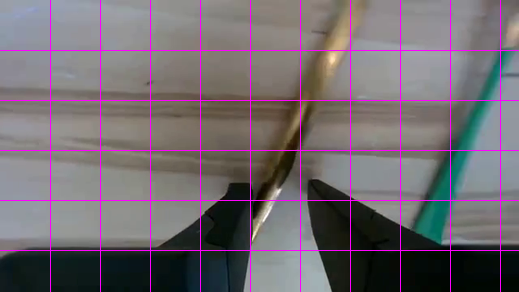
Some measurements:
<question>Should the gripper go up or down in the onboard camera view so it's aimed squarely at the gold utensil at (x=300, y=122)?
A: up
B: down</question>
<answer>A</answer>
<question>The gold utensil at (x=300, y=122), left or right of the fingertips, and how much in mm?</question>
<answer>5 mm right.</answer>
